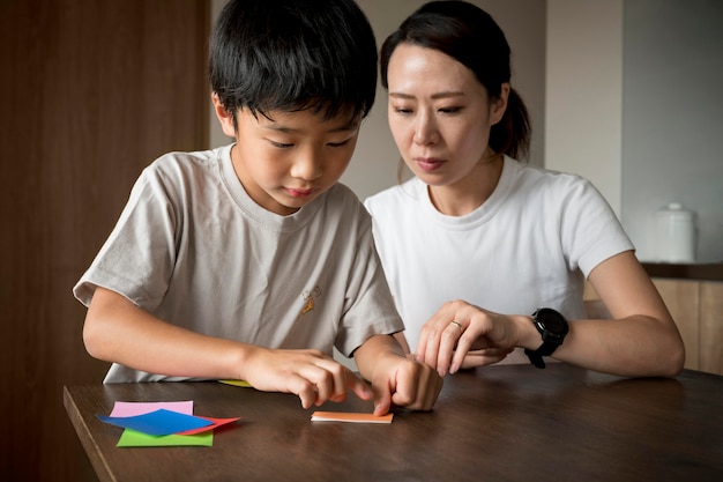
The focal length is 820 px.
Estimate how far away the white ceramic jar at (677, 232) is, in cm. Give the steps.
Edges: (675, 202), (675, 262)
Physical size: about 23.0 cm
Size in pixels = 262 - 202 = 60 px
Depth = focal length * physical size / size in pixels = 820 * 23.0 / 60 = 314.3 cm
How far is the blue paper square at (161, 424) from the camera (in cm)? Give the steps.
Edges: (97, 417), (212, 424)
Physical size: about 11.9 cm
Size in pixels = sqrt((212 - 97)^2 + (424 - 417)^2) = 115 px
Depth = focal length * physical size / size in pixels = 820 * 11.9 / 115 = 84.9 cm
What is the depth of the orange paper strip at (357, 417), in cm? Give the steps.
Edges: (311, 416), (393, 418)
Physical size: about 9.2 cm
Size in pixels = sqrt((393 - 311)^2 + (418 - 416)^2) = 82 px
Depth = focal length * physical size / size in pixels = 820 * 9.2 / 82 = 92.0 cm
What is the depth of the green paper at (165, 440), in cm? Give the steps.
Edges: (119, 438), (213, 438)
Physical size: about 9.1 cm
Size in pixels = 213 - 119 = 94 px
Depth = focal length * physical size / size in pixels = 820 * 9.1 / 94 = 79.4 cm
